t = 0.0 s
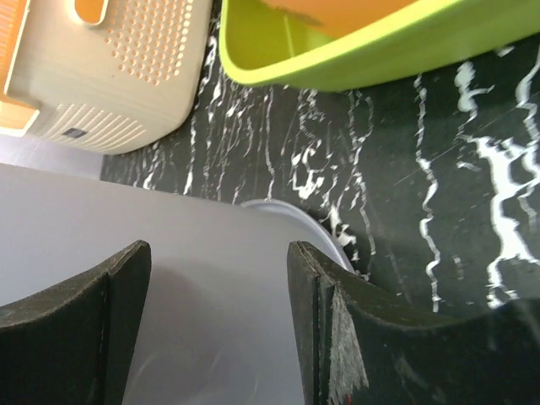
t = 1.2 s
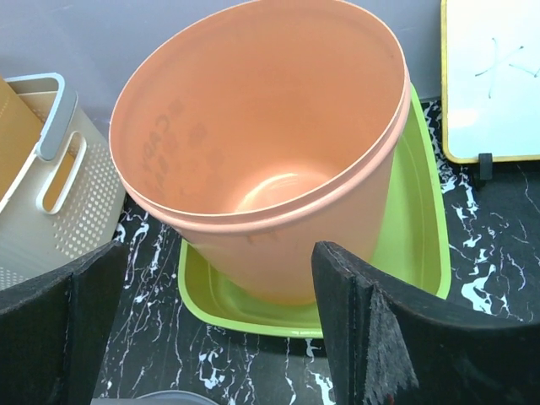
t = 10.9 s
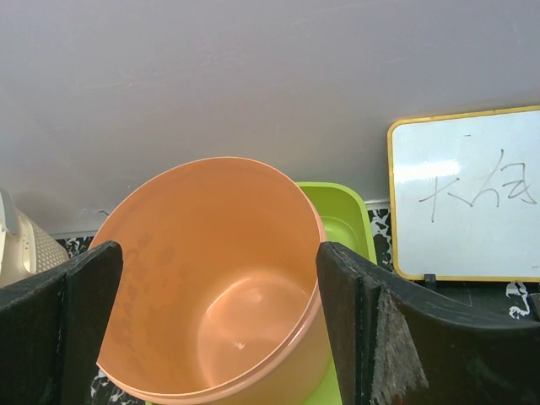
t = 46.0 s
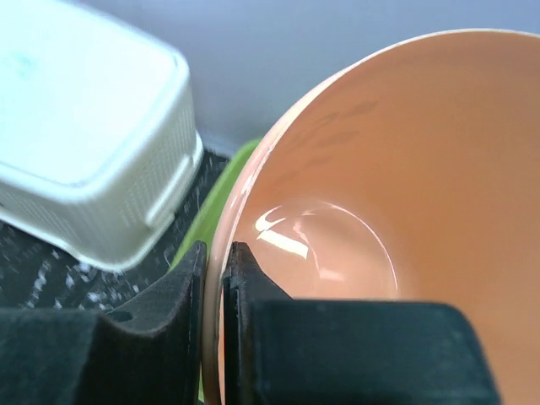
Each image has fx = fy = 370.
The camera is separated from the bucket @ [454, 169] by 227 mm.
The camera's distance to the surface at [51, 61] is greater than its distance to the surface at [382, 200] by 158 mm.
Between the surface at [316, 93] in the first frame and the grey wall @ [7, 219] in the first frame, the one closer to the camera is the grey wall @ [7, 219] in the first frame.
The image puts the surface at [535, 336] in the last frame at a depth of 217 mm.
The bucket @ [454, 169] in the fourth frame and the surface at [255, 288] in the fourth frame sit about 181 mm from each other.
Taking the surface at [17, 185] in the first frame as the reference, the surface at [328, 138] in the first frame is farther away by 138 mm.
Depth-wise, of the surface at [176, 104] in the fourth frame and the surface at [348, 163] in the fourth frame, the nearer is the surface at [348, 163] in the fourth frame.
